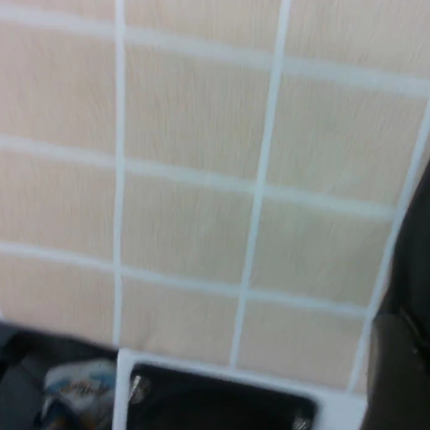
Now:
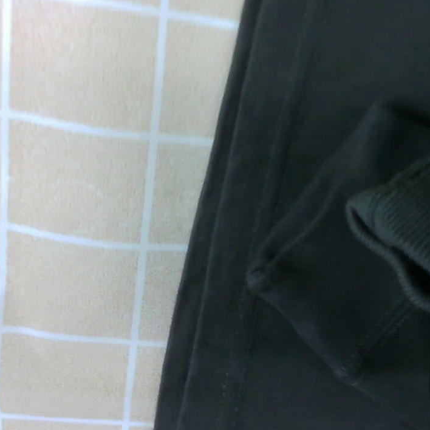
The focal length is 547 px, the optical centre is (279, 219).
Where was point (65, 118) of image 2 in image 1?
out of view
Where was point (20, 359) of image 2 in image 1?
out of view
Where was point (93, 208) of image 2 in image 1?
out of view
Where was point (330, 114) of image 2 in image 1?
out of view
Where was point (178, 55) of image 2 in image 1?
out of view
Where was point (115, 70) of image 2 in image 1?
out of view
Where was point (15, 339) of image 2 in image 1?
out of view
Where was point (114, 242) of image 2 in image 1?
out of view
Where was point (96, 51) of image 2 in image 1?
out of view
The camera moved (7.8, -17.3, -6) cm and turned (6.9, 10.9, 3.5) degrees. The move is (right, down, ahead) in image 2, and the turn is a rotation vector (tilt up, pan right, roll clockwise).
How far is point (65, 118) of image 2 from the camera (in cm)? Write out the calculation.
Match in image 1: out of view, so can't triangulate
Estimated depth ≈ 17.6 cm
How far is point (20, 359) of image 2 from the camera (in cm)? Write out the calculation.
Match in image 1: out of view, so can't triangulate
Estimated depth ≈ 20.0 cm
